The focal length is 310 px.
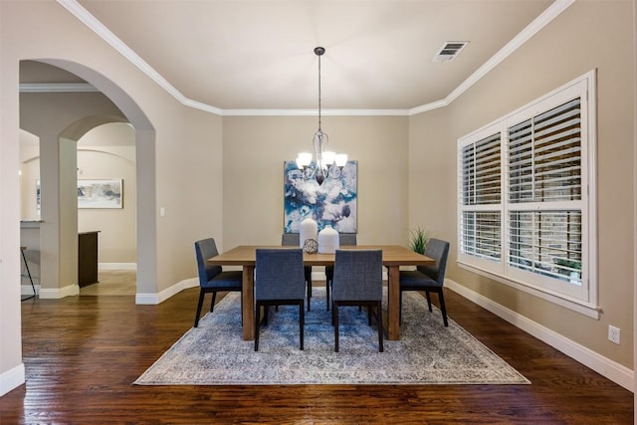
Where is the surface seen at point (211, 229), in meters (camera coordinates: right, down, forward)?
(-1.75, 0.28, 4.99)

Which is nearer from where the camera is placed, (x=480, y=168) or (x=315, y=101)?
(x=480, y=168)

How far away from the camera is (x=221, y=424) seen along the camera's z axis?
66.4 inches

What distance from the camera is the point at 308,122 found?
509 cm

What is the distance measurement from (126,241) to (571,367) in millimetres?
7152

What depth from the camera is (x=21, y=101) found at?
13.3 ft

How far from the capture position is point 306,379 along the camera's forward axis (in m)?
2.10

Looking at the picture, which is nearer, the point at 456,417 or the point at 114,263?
the point at 456,417

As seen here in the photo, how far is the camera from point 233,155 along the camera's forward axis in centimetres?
512

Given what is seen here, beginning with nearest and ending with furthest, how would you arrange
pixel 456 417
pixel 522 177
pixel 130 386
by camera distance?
pixel 456 417
pixel 130 386
pixel 522 177

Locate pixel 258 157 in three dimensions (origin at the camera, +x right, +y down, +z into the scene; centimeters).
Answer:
(-101, -92, 512)

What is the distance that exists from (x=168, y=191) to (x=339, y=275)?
9.53 ft

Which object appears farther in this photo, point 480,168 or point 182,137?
point 182,137

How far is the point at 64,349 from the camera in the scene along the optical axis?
258cm

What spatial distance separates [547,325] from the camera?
2646 millimetres

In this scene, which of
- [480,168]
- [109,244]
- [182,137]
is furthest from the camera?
[109,244]

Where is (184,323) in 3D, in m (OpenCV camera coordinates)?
(-1.39, 1.16, 3.18)

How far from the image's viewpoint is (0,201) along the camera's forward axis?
190 centimetres

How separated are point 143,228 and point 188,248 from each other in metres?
0.89

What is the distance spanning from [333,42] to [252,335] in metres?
2.91

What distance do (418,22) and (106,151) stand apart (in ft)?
20.8

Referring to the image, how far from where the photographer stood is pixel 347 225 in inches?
200

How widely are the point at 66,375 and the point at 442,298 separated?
3.17m
